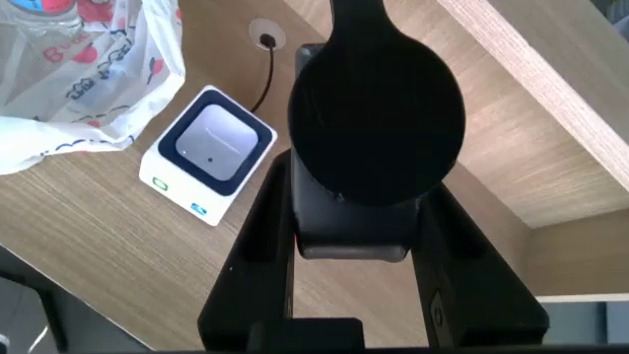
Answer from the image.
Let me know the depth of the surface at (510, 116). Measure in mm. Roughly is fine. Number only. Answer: 449
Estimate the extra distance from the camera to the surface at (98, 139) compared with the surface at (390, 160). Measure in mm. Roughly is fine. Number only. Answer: 228
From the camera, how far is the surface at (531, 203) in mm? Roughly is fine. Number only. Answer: 528
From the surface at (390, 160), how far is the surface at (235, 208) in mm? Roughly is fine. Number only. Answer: 346
